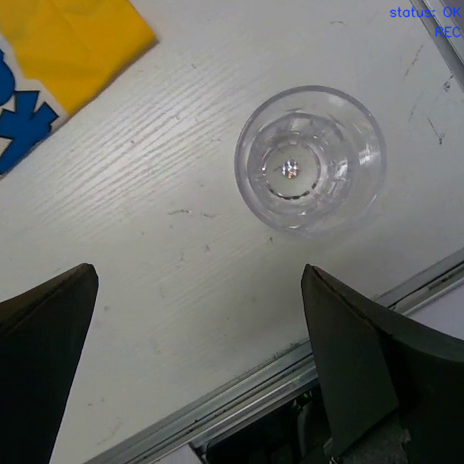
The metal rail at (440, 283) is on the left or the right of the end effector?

Right

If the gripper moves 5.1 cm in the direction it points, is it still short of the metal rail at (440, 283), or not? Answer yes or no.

Yes

